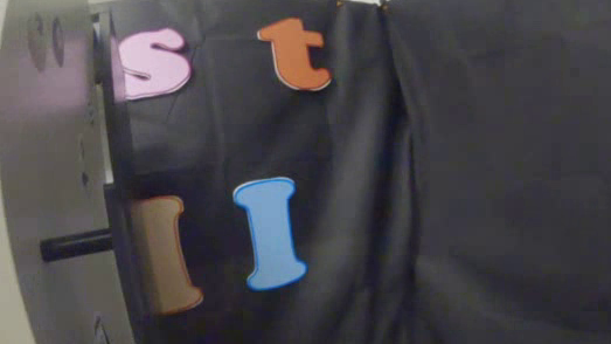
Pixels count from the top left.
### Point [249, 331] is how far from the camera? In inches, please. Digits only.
34.7

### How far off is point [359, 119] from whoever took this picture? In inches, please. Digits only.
41.1

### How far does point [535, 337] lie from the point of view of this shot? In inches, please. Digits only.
25.6

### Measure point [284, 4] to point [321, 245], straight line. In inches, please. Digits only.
32.0

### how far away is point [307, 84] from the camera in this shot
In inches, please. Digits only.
40.2

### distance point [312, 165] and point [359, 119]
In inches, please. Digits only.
8.0

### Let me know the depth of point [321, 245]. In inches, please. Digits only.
38.3

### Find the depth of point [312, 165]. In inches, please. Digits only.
39.1

